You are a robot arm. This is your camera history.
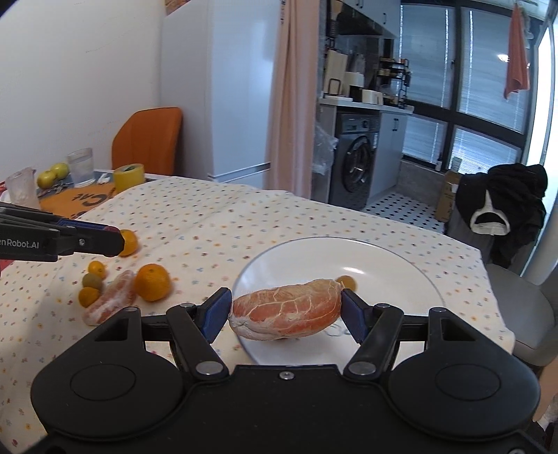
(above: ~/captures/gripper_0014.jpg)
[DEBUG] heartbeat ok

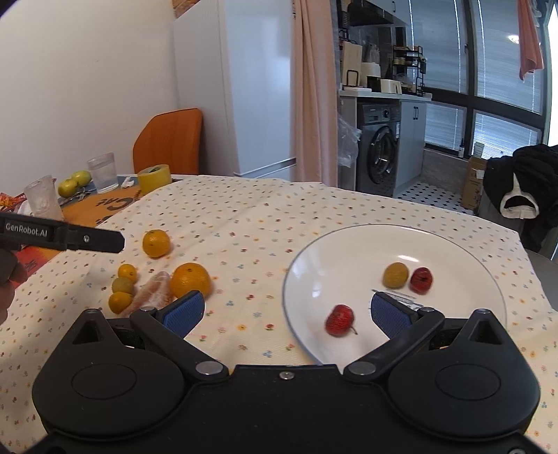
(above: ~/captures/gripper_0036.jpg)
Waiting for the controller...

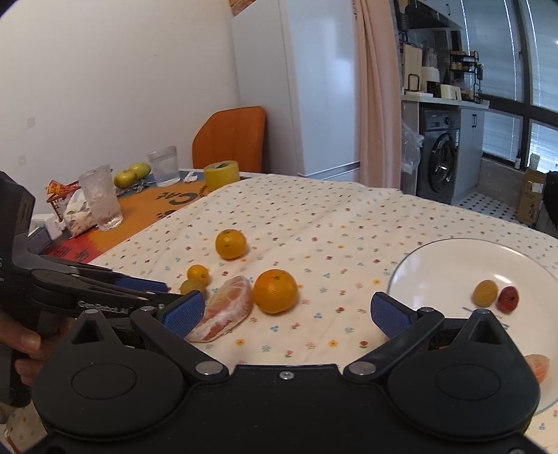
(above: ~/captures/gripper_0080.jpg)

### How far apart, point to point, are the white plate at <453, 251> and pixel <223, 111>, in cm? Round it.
Looks like 129cm.

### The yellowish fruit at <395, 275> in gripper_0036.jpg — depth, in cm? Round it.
Looks like 24cm.

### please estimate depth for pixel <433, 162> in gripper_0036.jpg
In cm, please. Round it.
Approximately 231cm.

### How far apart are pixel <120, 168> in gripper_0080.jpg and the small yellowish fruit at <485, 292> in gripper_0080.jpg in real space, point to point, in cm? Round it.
About 141cm, straight-line.

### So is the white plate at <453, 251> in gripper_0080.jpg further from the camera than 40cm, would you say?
nope

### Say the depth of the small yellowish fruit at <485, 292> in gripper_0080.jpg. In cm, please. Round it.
Maybe 19cm.

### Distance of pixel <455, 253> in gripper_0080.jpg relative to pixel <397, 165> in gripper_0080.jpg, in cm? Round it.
It's about 110cm.

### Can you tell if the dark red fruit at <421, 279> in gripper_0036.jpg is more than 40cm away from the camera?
nope

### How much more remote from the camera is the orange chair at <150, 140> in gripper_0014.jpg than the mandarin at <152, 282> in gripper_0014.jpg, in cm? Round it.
That's about 81cm.

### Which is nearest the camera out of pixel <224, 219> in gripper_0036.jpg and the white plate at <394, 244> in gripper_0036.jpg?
It looks like the white plate at <394, 244> in gripper_0036.jpg is nearer.

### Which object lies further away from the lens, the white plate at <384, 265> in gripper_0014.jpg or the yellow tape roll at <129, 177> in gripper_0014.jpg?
Probably the yellow tape roll.

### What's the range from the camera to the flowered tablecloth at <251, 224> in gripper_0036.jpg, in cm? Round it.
38cm.

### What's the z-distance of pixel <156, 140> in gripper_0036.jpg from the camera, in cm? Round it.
Estimated at 114cm.

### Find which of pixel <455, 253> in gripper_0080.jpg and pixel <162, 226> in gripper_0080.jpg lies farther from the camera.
It's pixel <162, 226> in gripper_0080.jpg.

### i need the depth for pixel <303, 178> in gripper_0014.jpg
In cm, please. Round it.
Estimated at 136cm.

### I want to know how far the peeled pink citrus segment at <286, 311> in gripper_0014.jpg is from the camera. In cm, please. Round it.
That's 13cm.

